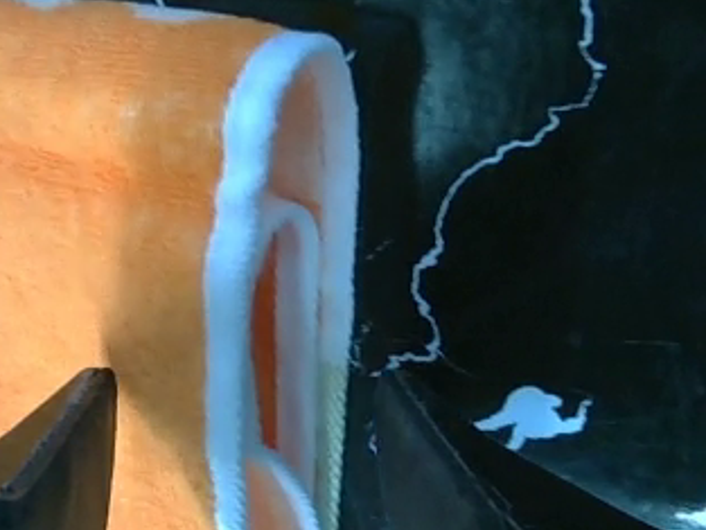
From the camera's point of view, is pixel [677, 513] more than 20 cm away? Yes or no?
no

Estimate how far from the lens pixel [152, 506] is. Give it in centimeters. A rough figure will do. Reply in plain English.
That's 15 cm.

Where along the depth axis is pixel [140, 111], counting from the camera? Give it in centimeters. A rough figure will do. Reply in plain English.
The camera is 12 cm from pixel [140, 111].

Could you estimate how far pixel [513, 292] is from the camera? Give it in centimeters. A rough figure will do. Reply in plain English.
Depth: 14 cm.

